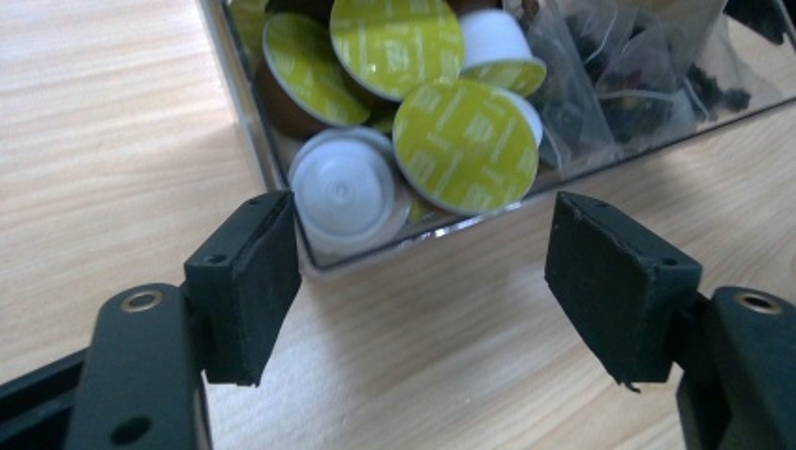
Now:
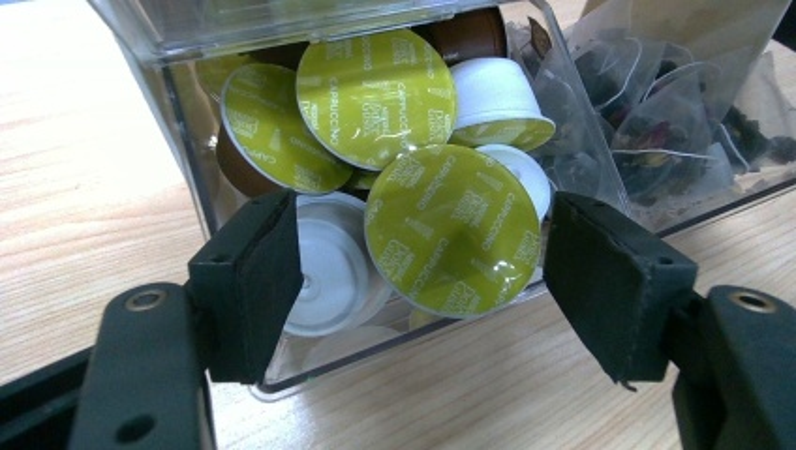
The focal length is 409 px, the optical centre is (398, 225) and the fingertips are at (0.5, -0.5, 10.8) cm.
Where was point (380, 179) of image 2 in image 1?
[404, 104]
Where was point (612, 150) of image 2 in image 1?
[596, 95]
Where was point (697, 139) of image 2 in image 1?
[664, 83]
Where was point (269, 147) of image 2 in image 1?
[304, 82]
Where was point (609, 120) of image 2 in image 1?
[590, 75]
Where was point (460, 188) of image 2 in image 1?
[470, 112]
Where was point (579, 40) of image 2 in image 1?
[565, 1]
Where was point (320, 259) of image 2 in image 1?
[353, 174]
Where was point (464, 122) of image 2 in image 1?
[470, 65]
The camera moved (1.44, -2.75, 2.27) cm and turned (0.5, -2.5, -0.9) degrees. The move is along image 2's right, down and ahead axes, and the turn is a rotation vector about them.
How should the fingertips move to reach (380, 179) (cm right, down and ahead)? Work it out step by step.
In image 1: (404, 104)
Lens distortion: small
Corrected for the turn = (404, 104) rotated by (-0.5, 2.5, 0.9) degrees = (424, 108)
Shift in y = 108 - 179 = -71 px
Pixels from centre = 108 - 225 = -117 px
Depth = (focal length · move down - pixels from centre · move ahead) / shift = (409 · (-2.75) - (-117) · 2.27) / (-71) = (-1124.75 - (-265.59)) / (-71) = -859.16 / (-71) = 12.1 cm
Right of the camera = (x - centre x) · depth / focal length = (380 - 398) · 12.1 / 409 = -0.5 cm
Down from the camera = (y - centre y) · depth / focal length = (179 - 225) · 12.1 / 409 = -1.4 cm
From the fingertips = (right, down, depth) - fingertips = (-0.5, -1.4, 12.1) - (0.5, -0.5, 10.8) = (-1.0, -0.9, 1.3) cm
Between the fingers? maybe
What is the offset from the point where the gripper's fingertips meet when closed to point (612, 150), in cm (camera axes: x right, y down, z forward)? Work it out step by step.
In image 1: (596, 95)
Lens distortion: small
Corrected for the turn = (596, 95) rotated by (-0.5, 2.5, 0.9) degrees = (620, 99)
Shift in y = 99 - 150 = -51 px
Pixels from centre = 99 - 225 = -126 px
Depth = (focal length · move down - pixels from centre · move ahead) / shift = (409 · (-2.75) - (-126) · 2.27) / (-51) = (-1124.75 - (-286.02)) / (-51) = -838.73 / (-51) = 16.4 cm
Right of the camera = (x - centre x) · depth / focal length = (612 - 398) · 16.4 / 409 = 8.6 cm
Down from the camera = (y - centre y) · depth / focal length = (150 - 225) · 16.4 / 409 = -3.0 cm
From the fingertips = (right, down, depth) - fingertips = (8.6, -3.0, 16.4) - (0.5, -0.5, 10.8) = (8.1, -2.5, 5.6) cm
Between the fingers? no
